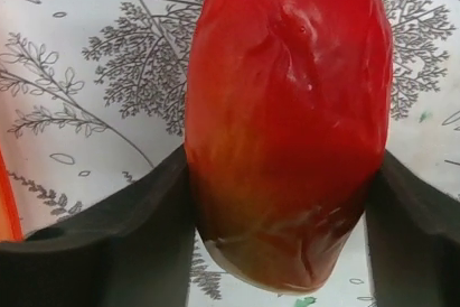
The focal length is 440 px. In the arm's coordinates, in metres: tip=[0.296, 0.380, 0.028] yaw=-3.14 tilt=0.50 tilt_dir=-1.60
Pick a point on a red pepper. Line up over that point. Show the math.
Red pepper: pixel (291, 59)
Going straight down, the gripper lands at: (283, 152)
Gap right in the picture ≈ 0.002 m
Gap up in the picture ≈ 0.044 m
Picture right, in the arm's axes = (cos(yaw), sin(yaw)) = (cos(-3.14), sin(-3.14)) = (-1.000, -0.002)
Picture up, in the arm's axes = (-sin(yaw), cos(yaw)) = (0.002, -1.000)
Move = gap right × picture right + gap up × picture up = 0.002 × (-1.000, -0.002) + 0.044 × (0.002, -1.000) = (-0.002, -0.044) m
Target = tip + move = (0.296, 0.380) + (-0.002, -0.044) = (0.294, 0.336) m
Length of the move = √((-0.002)² + (-0.044)²) = 0.044 m
Lined up to begin with (within 0.02 m)? 0.044 ≥ 0.02, so no
